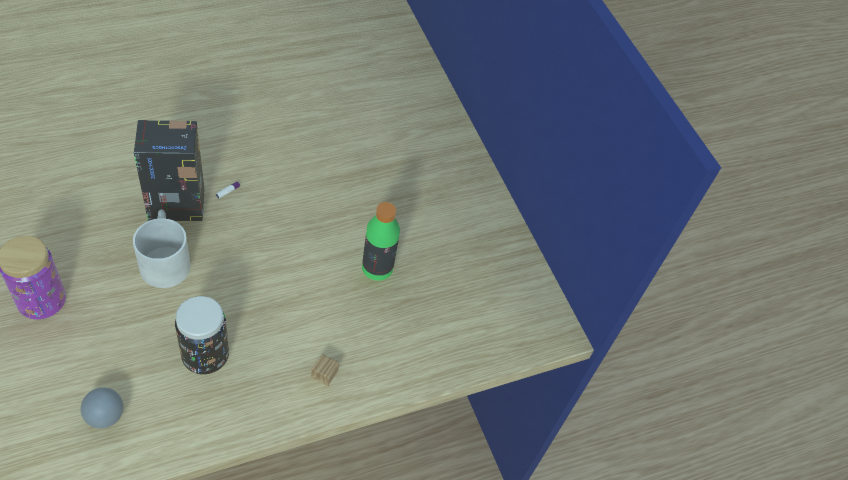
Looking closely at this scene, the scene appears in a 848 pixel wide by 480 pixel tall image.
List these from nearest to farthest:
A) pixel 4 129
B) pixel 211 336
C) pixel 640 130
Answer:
pixel 640 130, pixel 211 336, pixel 4 129

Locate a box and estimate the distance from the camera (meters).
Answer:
[170,169], 1.360 meters

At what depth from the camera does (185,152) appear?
133.4 cm

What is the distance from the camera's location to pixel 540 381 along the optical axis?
65.23 inches

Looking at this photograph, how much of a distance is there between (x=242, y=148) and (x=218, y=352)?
1.460ft

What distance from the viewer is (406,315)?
1.42 metres

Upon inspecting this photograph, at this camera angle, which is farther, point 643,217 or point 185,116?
point 185,116

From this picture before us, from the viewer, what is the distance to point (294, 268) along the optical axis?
1.44 m

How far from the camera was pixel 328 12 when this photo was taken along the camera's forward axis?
1.82 metres

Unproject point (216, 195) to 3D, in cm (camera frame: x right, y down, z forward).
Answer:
(-35.3, -7.6, 150.0)

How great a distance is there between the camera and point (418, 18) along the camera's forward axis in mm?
1828

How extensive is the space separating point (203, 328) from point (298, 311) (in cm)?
20.3

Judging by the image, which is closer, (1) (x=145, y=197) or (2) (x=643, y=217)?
(2) (x=643, y=217)

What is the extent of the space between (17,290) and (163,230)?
233 mm

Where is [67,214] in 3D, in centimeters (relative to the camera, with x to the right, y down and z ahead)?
(-58.5, -4.2, 144.7)

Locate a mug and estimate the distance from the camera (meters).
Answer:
(162, 245), 1.425 meters

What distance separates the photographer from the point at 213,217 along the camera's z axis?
58.31 inches

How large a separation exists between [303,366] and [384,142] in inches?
19.01

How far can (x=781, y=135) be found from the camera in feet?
9.01
